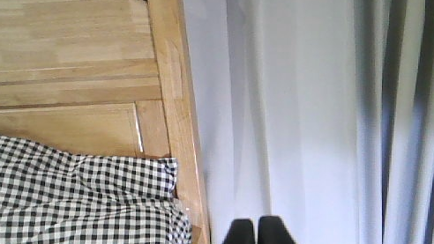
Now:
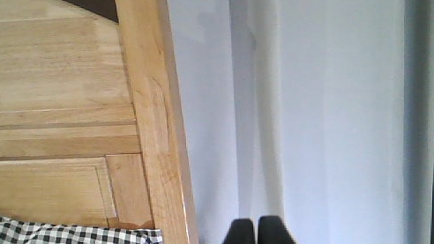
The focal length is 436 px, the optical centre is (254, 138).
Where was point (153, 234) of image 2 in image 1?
[170, 161]
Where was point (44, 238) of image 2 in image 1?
[90, 163]
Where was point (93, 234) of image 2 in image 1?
[126, 161]
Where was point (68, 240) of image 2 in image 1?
[108, 165]
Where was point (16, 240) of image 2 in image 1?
[68, 165]
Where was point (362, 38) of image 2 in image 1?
[324, 15]
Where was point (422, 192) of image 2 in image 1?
[373, 136]
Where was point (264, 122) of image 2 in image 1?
[252, 78]
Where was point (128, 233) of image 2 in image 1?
[151, 161]
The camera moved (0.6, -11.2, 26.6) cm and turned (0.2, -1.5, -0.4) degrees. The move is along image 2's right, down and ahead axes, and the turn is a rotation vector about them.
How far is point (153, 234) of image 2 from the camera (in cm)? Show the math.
Same point in image 1: (170, 161)
Lens distortion: small
With the camera's turn undone = (170, 161) rotated by (-0.2, 1.5, 0.4) degrees = (182, 162)
Parallax in y = 162 - 234 = -72 px
Pixels from centre = 162 - 138 = 24 px
Depth = (focal length * move down - pixels from centre * move ahead) / parallax = (436 * (-11.2) - 24 * 26.6) / (-72) = (-4883.2 - 638.4) / (-72) = -5521.6 / (-72) = 76.7 cm
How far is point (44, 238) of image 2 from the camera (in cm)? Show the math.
Same point in image 1: (90, 163)
Lens distortion: small
With the camera's turn undone = (90, 163) rotated by (-0.2, 1.5, 0.4) degrees = (103, 163)
Parallax in y = 163 - 238 = -75 px
Pixels from centre = 163 - 138 = 25 px
Depth = (focal length * move down - pixels from centre * move ahead) / parallax = (436 * (-11.2) - 25 * 26.6) / (-75) = (-4883.2 - 665) / (-75) = -5548.2 / (-75) = 74.0 cm
